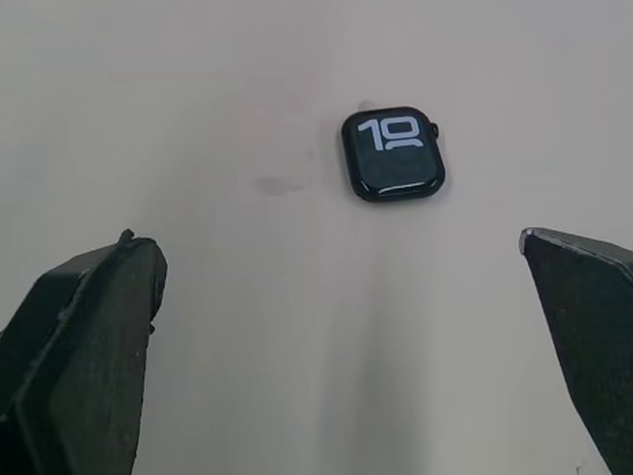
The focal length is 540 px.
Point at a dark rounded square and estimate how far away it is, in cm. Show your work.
Location: (392, 149)
Endpoints: (347, 161), (437, 148)
Size in pixels = √((437 - 347)² + (161 - 148)²) = 91 px
True size ≈ 3.4 cm
Depth = focal length · true size / size in pixels = 540 · 3.4 / 91 = 20.2 cm
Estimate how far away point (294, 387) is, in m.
0.165
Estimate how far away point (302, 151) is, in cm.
21.4
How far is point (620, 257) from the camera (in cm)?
7.4
